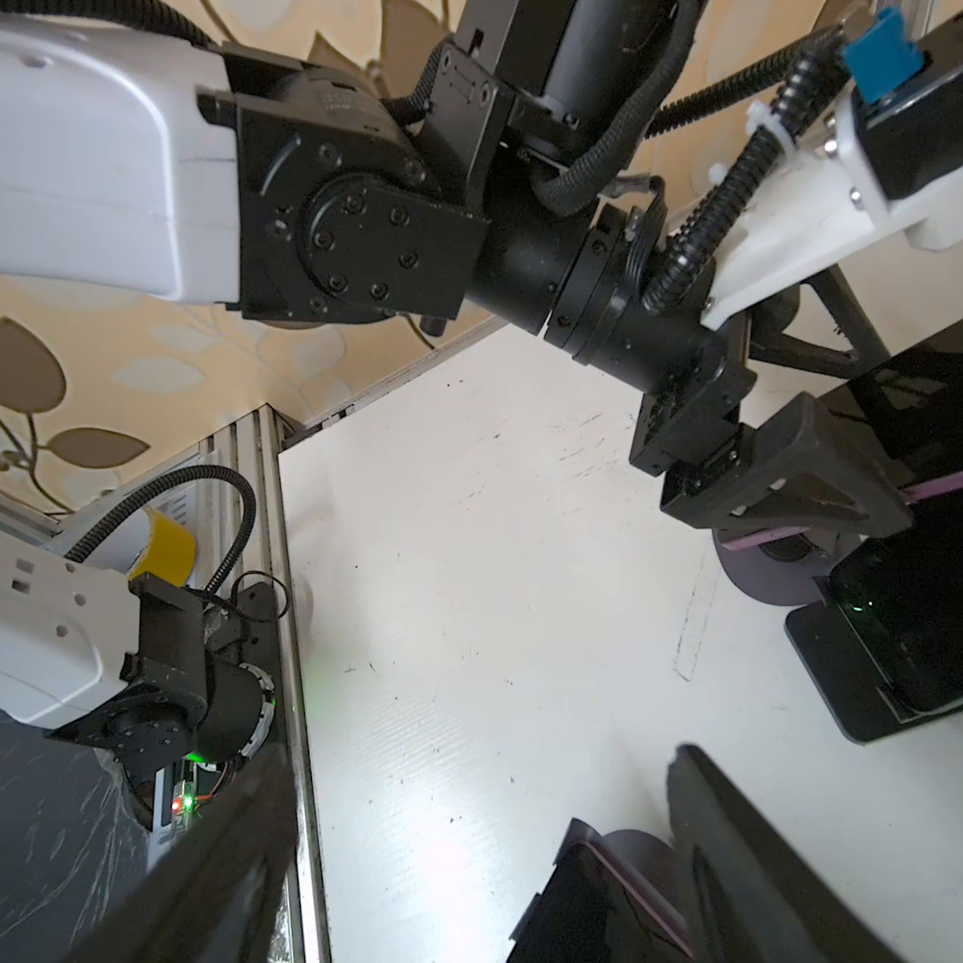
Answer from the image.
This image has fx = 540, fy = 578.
Question: Which side of centre would the black holder at [858, 692] appear on in a copy of this photo wrongly mirrored left-to-right once, right or left?
Answer: Left.

Question: If a marble started at the black holder at [858, 692] and rolled straight toward the right edge of the photo, would it cross the photo's centre line?
Answer: No.

